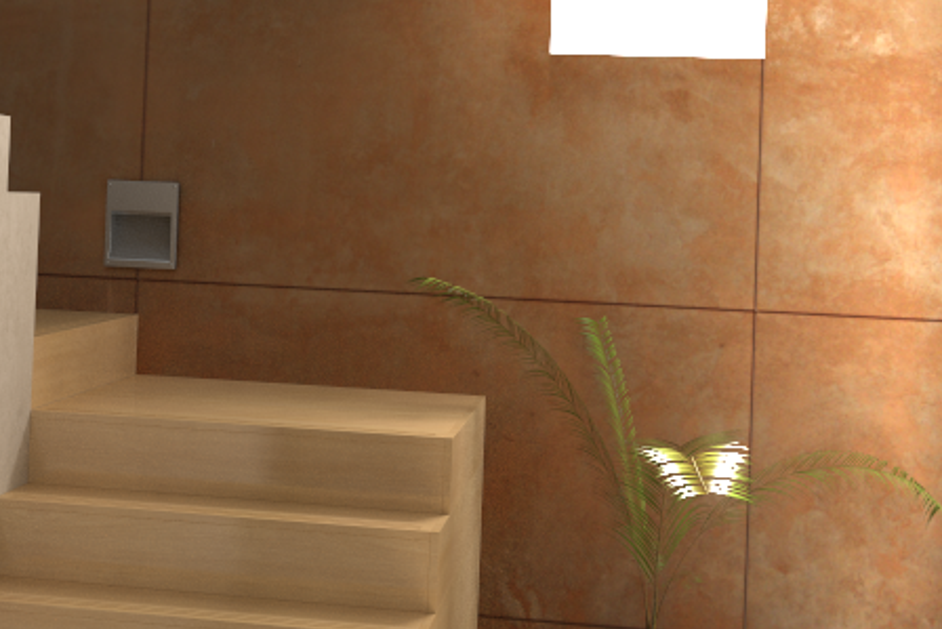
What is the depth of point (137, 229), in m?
5.615
